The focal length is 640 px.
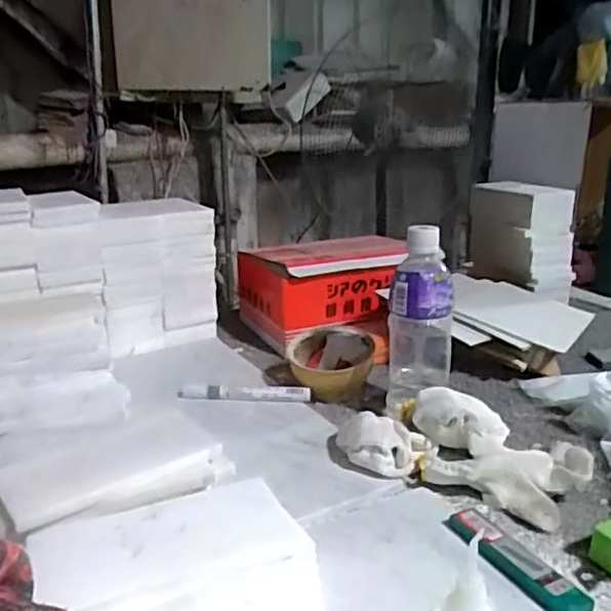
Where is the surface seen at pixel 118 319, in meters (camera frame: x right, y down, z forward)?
(-0.245, 0.018, 0.837)

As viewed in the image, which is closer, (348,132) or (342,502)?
(342,502)

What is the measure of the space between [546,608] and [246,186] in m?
2.475

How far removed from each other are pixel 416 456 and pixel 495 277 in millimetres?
456

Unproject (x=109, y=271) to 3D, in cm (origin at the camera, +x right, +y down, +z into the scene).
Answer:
(-24.8, -4.3, 80.7)

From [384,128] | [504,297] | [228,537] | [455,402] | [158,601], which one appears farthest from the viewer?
[384,128]

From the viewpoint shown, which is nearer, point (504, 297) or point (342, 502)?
point (342, 502)

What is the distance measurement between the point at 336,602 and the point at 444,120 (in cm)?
205.7

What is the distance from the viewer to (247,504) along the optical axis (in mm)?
406

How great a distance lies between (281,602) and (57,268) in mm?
539

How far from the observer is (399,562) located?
457 millimetres

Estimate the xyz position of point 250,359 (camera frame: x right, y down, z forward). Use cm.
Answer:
(-7.3, 7.1, 84.4)

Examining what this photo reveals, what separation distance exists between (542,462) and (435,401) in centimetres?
10.1

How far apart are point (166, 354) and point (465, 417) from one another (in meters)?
0.461

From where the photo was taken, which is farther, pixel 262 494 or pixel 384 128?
pixel 384 128

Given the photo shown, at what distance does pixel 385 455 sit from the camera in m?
0.549

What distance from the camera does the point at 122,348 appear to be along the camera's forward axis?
84.8 cm

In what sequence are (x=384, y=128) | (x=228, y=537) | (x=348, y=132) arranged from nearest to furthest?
(x=228, y=537) → (x=384, y=128) → (x=348, y=132)

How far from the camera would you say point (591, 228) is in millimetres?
1148

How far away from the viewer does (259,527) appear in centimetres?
38.8

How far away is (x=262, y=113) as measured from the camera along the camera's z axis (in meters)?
2.447

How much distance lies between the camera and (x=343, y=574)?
1.474ft

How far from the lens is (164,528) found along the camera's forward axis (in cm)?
38.7
